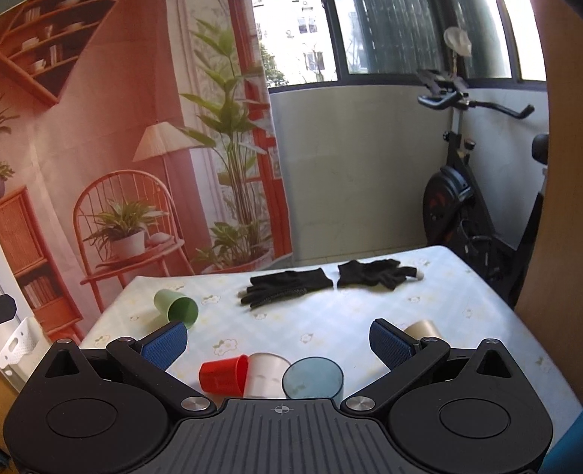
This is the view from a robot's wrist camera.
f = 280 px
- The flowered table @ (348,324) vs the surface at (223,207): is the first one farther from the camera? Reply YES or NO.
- NO
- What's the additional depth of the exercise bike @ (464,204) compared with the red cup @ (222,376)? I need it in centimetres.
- approximately 70.1 cm
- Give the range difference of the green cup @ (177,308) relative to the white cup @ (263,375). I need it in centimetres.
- approximately 19.5 cm
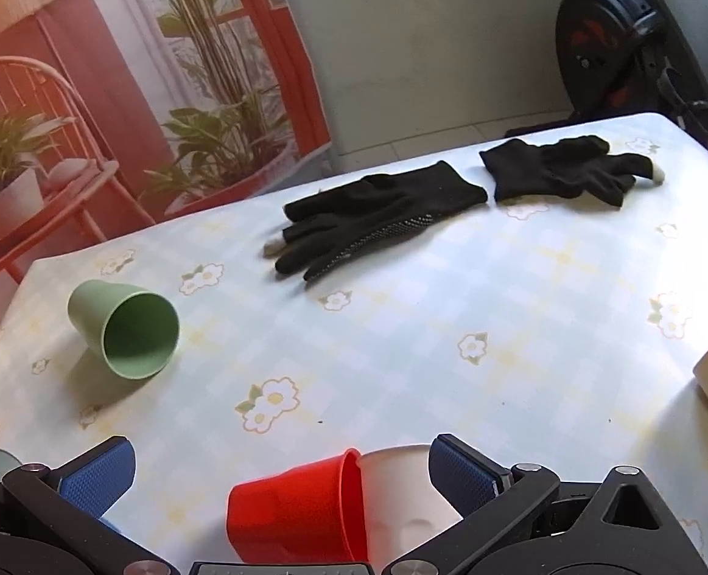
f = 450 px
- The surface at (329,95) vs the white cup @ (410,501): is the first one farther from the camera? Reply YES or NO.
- YES
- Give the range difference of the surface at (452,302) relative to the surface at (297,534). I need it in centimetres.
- approximately 14.5 cm
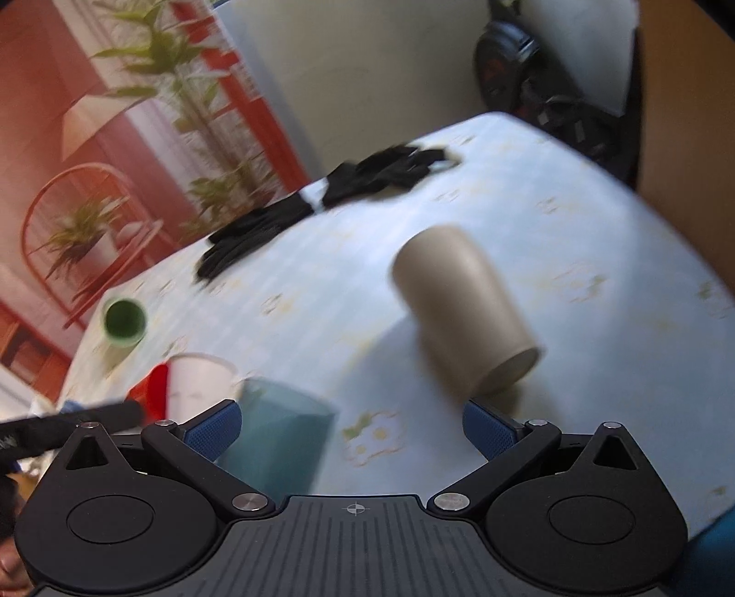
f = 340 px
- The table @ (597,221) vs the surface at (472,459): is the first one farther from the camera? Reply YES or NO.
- YES
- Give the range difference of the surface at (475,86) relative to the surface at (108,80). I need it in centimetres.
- approximately 55.6 cm
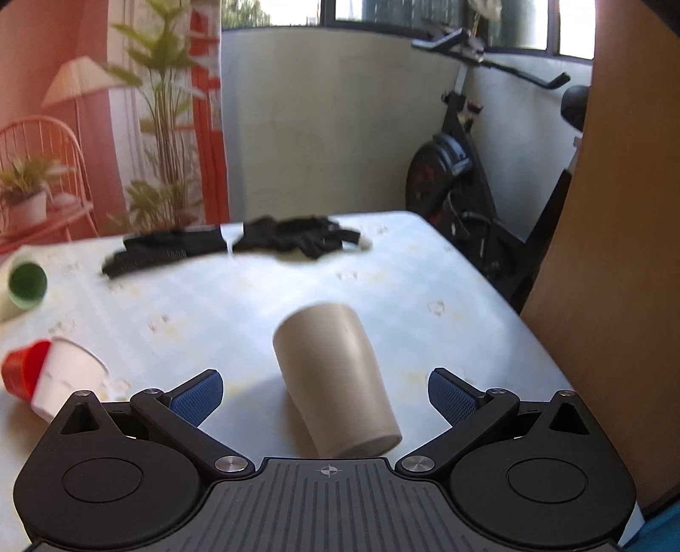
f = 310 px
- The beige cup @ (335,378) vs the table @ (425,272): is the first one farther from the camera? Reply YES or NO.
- NO
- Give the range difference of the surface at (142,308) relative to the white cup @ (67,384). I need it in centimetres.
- approximately 14.7 cm
